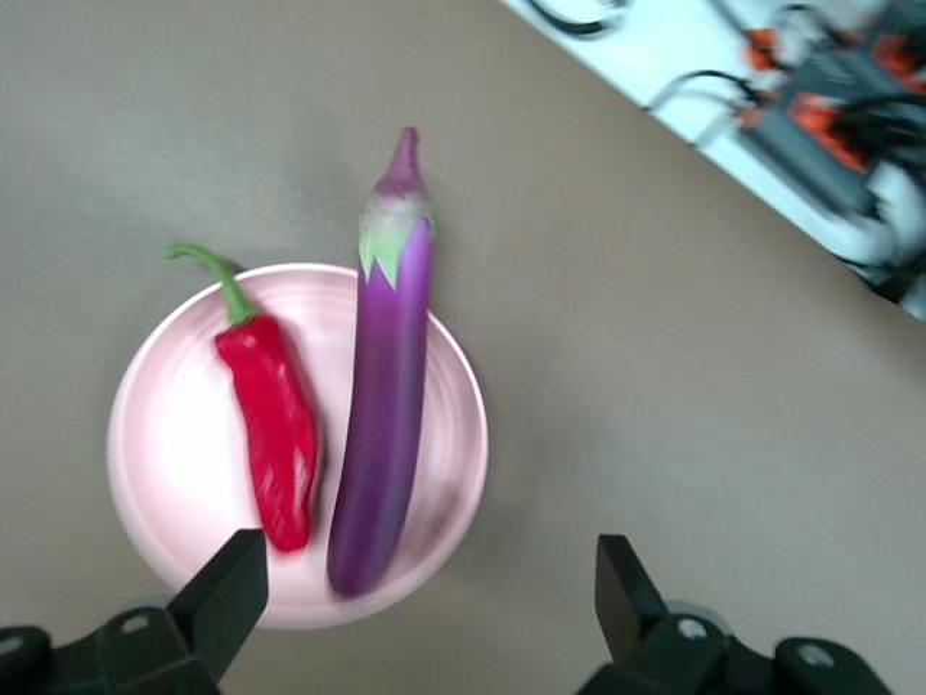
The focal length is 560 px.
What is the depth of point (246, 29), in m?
0.31
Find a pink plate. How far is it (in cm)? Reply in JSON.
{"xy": [178, 455], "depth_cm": 31.1}
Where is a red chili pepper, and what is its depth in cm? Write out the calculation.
Pixel: (255, 348)
Endpoints: (216, 257), (310, 526)
Span in pixels = sqrt((310 - 216)**2 + (526 - 257)**2) = 285 px
Real span ~ 15.4 cm
Depth = focal length * real span / span in pixels = 560 * 15.4 / 285 = 30.3 cm
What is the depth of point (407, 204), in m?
0.25
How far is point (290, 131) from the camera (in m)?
0.32
